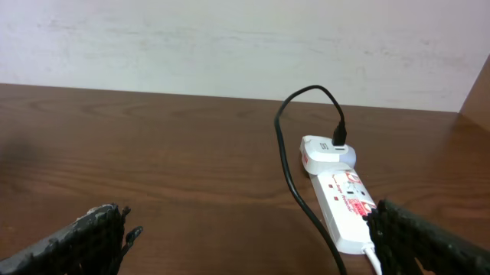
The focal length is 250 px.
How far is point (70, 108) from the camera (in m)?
0.525
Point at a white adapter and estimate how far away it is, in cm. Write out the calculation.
Pixel: (346, 202)
Endpoints: (321, 136), (364, 252)
Size in the image = sqrt((364 - 321)^2 + (252 - 136)^2) = 124 px
Physical size: about 15.9 cm
Depth = focal length * physical size / size in the image = 250 * 15.9 / 124 = 32.1 cm
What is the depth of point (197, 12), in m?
0.524
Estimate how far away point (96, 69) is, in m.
0.585
